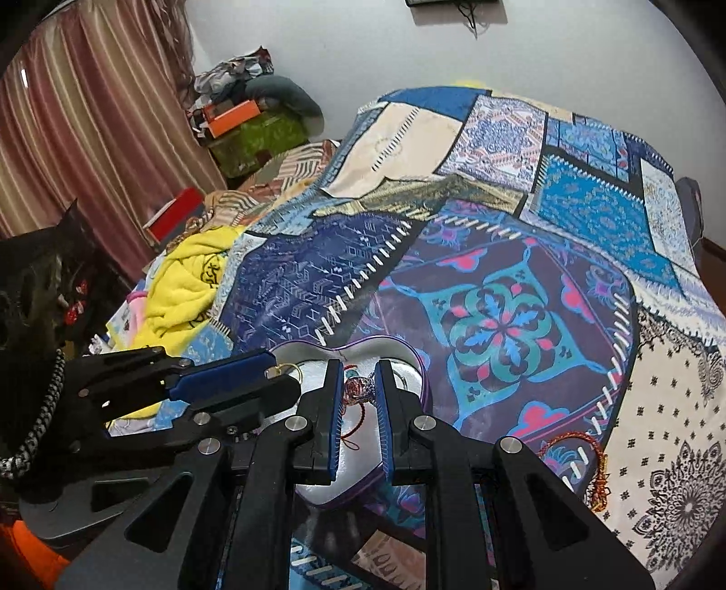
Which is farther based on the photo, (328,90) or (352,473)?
(328,90)

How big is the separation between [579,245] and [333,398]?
0.254 metres

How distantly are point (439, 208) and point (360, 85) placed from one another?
1.371 meters

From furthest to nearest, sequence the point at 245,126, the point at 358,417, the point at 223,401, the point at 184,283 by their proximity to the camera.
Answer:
the point at 245,126
the point at 184,283
the point at 358,417
the point at 223,401

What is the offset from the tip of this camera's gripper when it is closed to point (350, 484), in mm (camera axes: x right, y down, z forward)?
(-3, 48, -20)

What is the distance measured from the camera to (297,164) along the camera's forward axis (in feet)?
3.089

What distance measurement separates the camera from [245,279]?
0.999ft

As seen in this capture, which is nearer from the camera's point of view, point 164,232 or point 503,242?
point 503,242

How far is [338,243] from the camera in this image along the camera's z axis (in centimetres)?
25.6

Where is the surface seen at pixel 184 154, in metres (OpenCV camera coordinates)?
(-1.058, -0.918, 1.347)

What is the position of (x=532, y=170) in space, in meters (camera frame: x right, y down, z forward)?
(0.303, -0.220, 0.366)

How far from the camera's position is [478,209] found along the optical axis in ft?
0.795

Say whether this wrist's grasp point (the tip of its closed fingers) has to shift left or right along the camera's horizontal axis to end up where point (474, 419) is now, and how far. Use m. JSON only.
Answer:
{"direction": "right", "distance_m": 0.070}

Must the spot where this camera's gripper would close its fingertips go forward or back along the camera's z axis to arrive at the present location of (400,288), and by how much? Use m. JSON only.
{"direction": "forward", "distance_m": 0.072}

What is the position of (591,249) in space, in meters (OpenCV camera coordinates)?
(0.227, -0.048, 0.192)

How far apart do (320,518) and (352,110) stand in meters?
1.678

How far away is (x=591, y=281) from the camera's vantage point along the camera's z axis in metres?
0.158

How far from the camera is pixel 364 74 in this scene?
109.2 centimetres

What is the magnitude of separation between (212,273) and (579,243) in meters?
0.519

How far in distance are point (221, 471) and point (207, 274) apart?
446 mm

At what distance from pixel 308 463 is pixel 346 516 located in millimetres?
96

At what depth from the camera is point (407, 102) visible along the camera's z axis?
0.494 m

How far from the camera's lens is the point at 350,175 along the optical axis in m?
0.449

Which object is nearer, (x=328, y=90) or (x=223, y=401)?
(x=223, y=401)

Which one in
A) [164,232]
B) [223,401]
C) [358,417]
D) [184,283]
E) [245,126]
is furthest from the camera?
[245,126]

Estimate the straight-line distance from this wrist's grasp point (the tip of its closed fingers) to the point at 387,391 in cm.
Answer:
3.6

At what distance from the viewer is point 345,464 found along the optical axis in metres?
0.119
